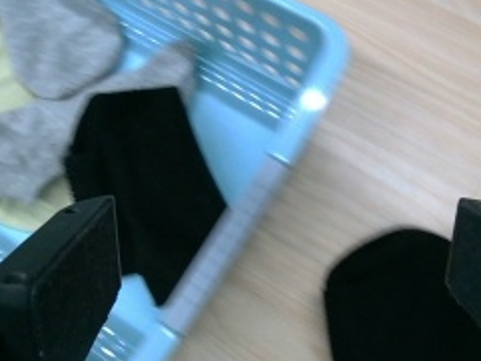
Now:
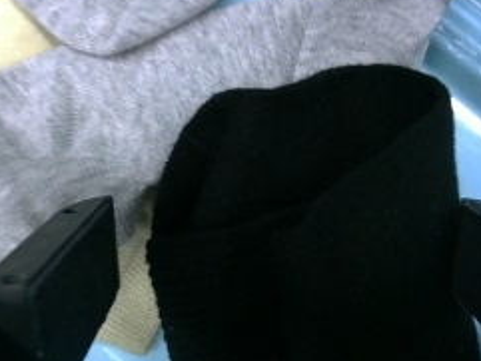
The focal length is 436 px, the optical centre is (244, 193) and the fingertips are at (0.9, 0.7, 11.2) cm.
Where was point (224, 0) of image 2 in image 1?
[110, 73]
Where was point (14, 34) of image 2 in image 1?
[19, 97]
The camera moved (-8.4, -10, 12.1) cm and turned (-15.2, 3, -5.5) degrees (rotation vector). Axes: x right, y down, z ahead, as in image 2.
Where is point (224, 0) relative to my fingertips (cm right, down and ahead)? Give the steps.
In image 1: (110, 73)
Lens distortion: small
With the camera's turn undone = (110, 73) rotated by (15.2, -3, 5.5) degrees = (86, -85)
Parallax in x = 86 − 224 = -138 px
Pixels from centre = 86 − 244 = -158 px
Depth = (focal length × move right − pixels from centre × move ahead) / parallax = (436 × (-8.4) − (-158) × 12.1) / (-138) = (-3662.4 − (-1911.8)) / (-138) = -1750.6 / (-138) = 12.7 cm
Right of the camera = (x − centre x) × depth / focal length = (224 − 244) × 12.7 / 436 = -0.6 cm
Down from the camera = (y − centre y) × depth / focal length = (0 − 193) × 12.7 / 436 = -5.6 cm
Offset = (right, down, depth) − fingertips = (-0.6, -5.6, 12.7) − (0.9, 0.7, 11.2) = (-1.5, -6.3, 1.5) cm
Is that point where the fingertips would close? no
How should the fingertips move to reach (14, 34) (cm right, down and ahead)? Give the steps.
In image 1: (19, 97)
Lens distortion: small
With the camera's turn undone = (19, 97) rotated by (15.2, -3, 5.5) degrees = (-20, -67)
Parallax in y = -67 − 34 = -101 px
Pixels from centre = -67 − 193 = -260 px
Depth = (focal length × move down − pixels from centre × move ahead) / parallax = (436 × (-10) − (-260) × 12.1) / (-101) = (-4360 − (-3146)) / (-101) = -1214 / (-101) = 12.0 cm
Right of the camera = (x − centre x) × depth / focal length = (14 − 244) × 12.0 / 436 = -6.3 cm
Down from the camera = (y − centre y) × depth / focal length = (34 − 193) × 12.0 / 436 = -4.4 cm
Offset = (right, down, depth) − fingertips = (-6.3, -4.4, 12.0) − (0.9, 0.7, 11.2) = (-7.2, -5.1, 0.8) cm
Is that point where the fingertips would close? no
